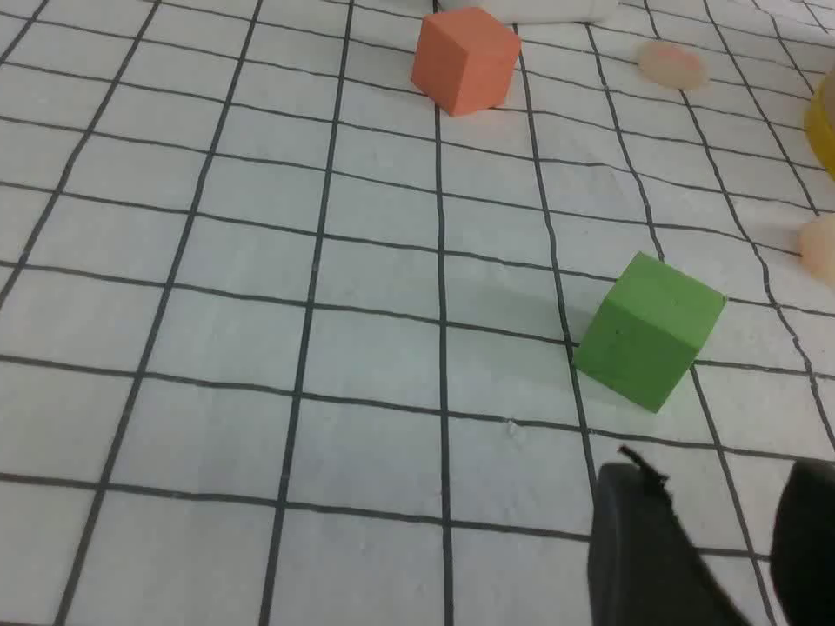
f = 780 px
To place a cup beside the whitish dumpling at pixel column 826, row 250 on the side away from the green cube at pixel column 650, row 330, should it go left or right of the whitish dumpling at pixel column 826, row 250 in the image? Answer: right
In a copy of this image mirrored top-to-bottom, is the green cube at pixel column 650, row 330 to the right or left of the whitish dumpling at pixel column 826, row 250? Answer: left
